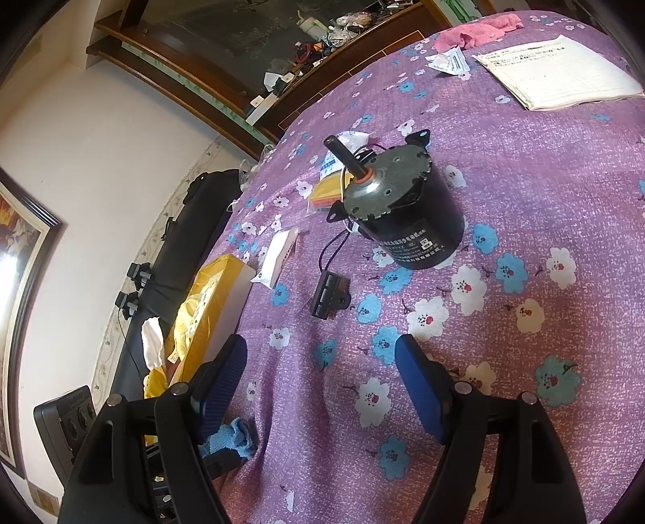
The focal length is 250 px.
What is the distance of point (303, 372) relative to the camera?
0.535 ft

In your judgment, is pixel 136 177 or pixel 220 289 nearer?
pixel 220 289

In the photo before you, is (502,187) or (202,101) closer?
(502,187)

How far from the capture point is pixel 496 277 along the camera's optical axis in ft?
0.34

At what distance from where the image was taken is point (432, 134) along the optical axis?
184 mm

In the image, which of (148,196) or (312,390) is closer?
(312,390)

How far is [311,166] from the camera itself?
0.38m

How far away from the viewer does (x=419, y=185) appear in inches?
3.97

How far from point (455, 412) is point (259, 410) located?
163mm

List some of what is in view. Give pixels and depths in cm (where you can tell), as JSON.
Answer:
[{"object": "paper sheet", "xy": [560, 77]}, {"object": "black motor", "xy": [403, 214], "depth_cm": 11.1}]

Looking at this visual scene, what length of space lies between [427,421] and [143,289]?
4.704 ft

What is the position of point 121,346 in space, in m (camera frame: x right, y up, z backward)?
(-1.157, -0.441, -1.039)

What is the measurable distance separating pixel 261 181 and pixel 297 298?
415 millimetres

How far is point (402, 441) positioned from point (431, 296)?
8.0 centimetres

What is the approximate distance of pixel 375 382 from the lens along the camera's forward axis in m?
0.13

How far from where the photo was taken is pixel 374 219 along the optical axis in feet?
0.39

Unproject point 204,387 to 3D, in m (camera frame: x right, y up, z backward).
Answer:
(-0.042, -0.042, -0.074)

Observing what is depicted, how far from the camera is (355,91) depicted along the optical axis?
1.438 feet
